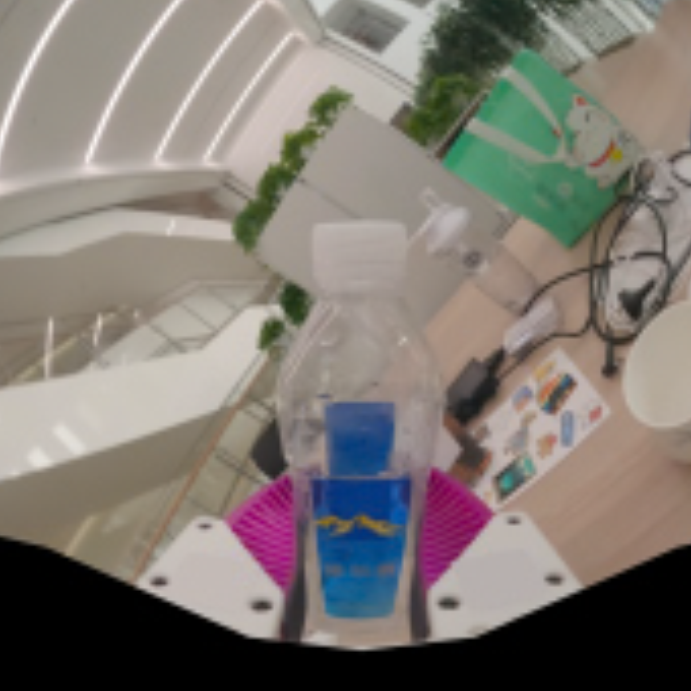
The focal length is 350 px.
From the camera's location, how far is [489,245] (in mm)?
480

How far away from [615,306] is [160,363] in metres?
4.51

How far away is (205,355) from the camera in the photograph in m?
4.55

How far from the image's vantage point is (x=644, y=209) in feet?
0.98

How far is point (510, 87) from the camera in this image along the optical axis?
360mm

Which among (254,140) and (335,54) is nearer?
(335,54)

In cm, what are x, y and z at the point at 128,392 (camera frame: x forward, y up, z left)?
(337.8, -54.4, 241.6)

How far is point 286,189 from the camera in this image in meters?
2.87

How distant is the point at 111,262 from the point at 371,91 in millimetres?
5919

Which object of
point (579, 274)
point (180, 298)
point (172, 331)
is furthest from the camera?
point (180, 298)

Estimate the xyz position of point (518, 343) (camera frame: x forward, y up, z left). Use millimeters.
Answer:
(454, 1, -240)

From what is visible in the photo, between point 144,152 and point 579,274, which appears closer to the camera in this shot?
point 579,274

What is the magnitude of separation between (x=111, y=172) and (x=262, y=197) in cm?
358.8

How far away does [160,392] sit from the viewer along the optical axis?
3.66 m

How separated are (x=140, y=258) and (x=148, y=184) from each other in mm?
1654

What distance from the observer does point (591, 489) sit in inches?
9.27

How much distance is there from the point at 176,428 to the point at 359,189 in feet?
10.08

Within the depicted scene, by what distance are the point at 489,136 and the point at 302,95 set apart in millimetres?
7855

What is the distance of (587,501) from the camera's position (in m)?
0.23

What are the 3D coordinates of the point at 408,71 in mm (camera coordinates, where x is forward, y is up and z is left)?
(5257, 5289, -1150)

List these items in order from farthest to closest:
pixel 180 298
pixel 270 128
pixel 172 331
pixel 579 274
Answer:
pixel 270 128
pixel 180 298
pixel 172 331
pixel 579 274

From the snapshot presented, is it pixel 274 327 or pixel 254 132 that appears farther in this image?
pixel 254 132

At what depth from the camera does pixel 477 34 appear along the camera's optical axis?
2.36 m
